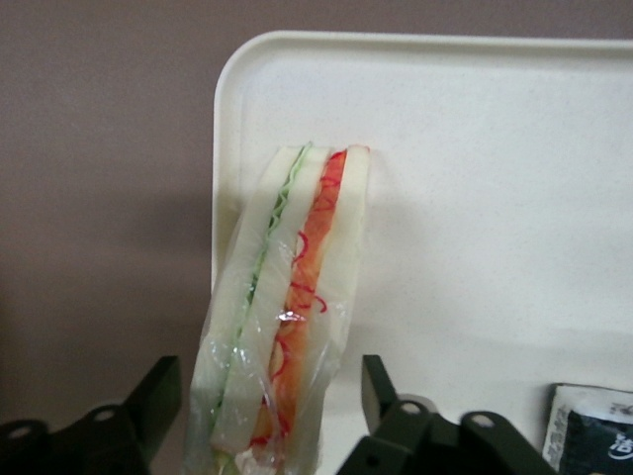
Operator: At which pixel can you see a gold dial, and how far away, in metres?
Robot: This image doesn't seem to have a gold dial in it.
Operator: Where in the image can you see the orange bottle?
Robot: There isn't an orange bottle in this view.
Operator: Can you see the sandwich? Yes or no?
Robot: yes
